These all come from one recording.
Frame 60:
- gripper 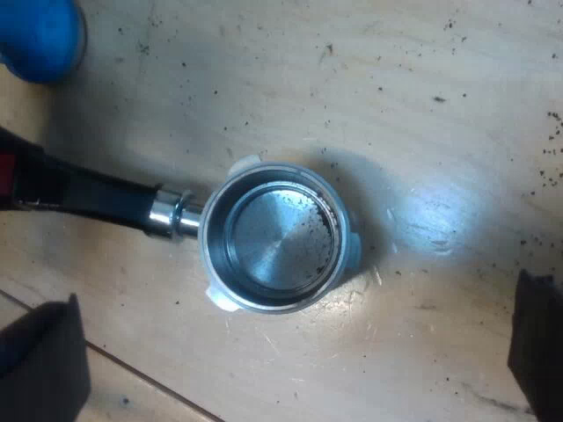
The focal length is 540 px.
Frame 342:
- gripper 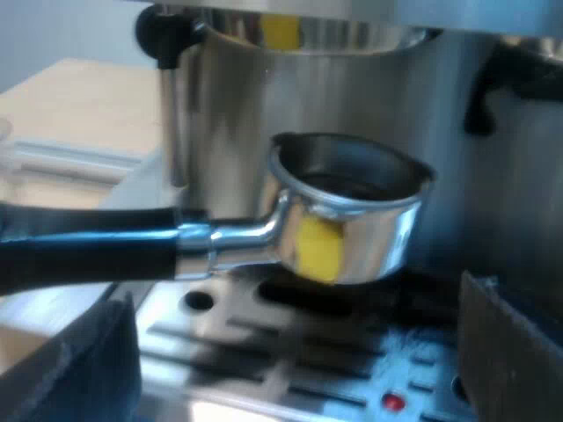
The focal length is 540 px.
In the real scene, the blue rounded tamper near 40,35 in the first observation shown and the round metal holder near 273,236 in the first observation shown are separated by 15.2 cm, point to point.
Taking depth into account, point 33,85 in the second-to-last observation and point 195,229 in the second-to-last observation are 13.8 cm apart.
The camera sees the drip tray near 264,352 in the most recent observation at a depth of 27.0 cm.
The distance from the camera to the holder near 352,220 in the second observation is 18.0 cm.
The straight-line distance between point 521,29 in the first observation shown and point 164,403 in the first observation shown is 23.5 cm.
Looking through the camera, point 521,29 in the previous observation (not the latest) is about 20.8 cm away.
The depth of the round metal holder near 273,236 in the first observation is 24.4 cm.
